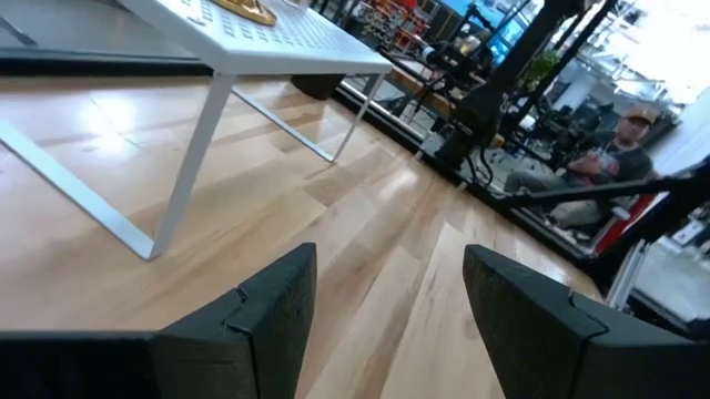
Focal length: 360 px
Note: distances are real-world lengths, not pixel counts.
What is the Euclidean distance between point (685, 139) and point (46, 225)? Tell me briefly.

The estimated distance from point (46, 225) to point (685, 139) is 474.0 cm.

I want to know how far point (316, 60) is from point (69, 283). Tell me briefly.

The 3D distance between point (316, 60) and point (69, 283) comes to 22.2 cm.

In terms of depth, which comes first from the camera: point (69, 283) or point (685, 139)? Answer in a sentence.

In the depth comparison of point (69, 283) and point (685, 139), the closer one is point (69, 283).

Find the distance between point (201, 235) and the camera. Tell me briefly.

Looking through the camera, point (201, 235) is about 29.5 cm away.

